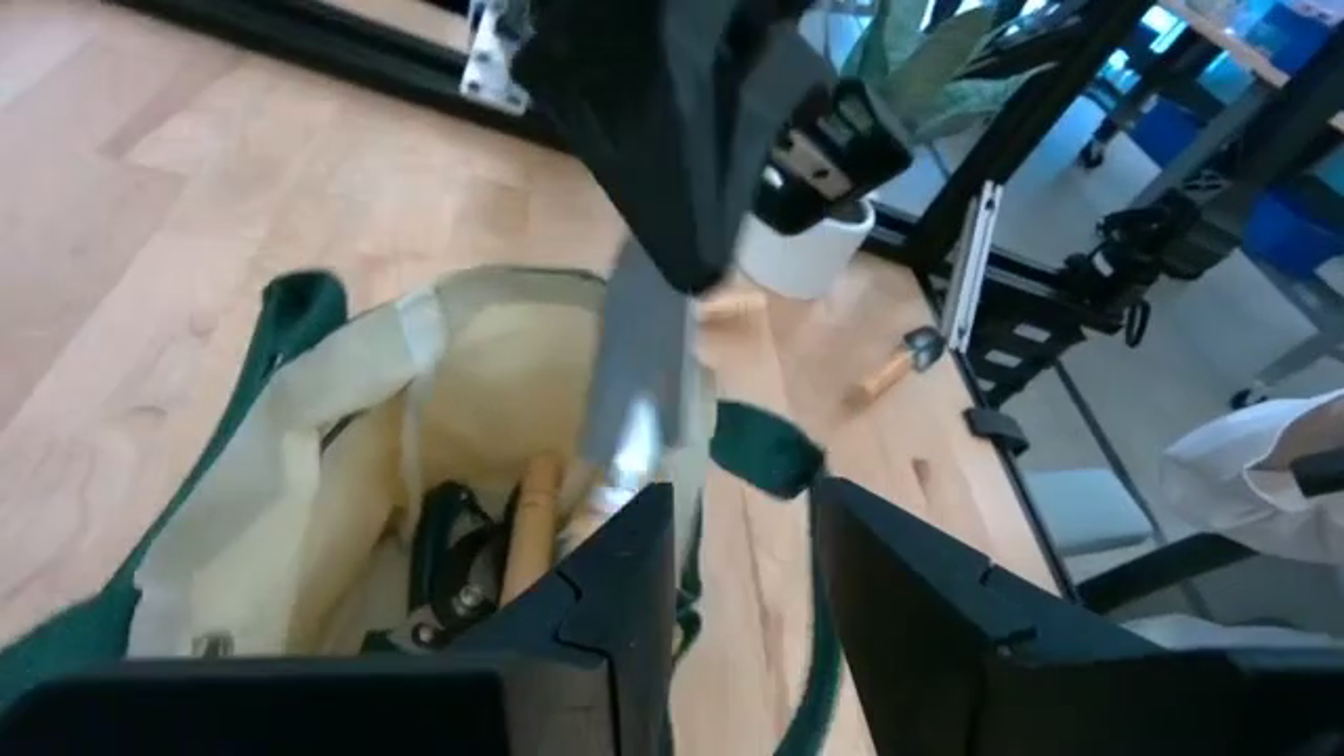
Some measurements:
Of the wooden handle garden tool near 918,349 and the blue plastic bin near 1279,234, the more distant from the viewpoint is the blue plastic bin.
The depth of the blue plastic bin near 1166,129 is 3179 millimeters.
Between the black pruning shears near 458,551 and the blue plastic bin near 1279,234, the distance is 3836 millimeters.
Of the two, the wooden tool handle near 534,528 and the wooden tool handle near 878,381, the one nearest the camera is the wooden tool handle near 534,528.
